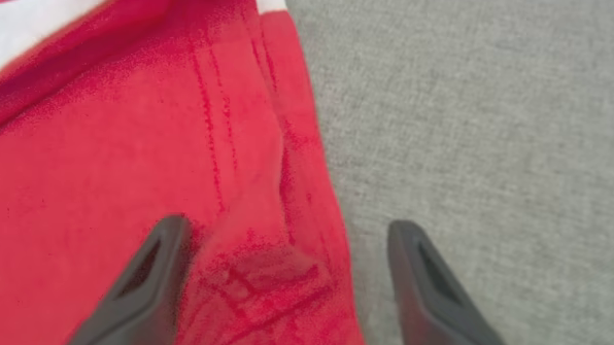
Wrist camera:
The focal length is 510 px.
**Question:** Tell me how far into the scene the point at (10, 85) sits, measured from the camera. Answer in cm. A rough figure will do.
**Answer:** The point at (10, 85) sits about 17 cm away.

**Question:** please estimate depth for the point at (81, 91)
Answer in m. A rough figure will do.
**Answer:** Its depth is about 0.16 m.

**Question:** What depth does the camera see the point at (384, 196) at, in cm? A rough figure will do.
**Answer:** Estimated at 14 cm.

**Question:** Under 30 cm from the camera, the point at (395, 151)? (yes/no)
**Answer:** Yes

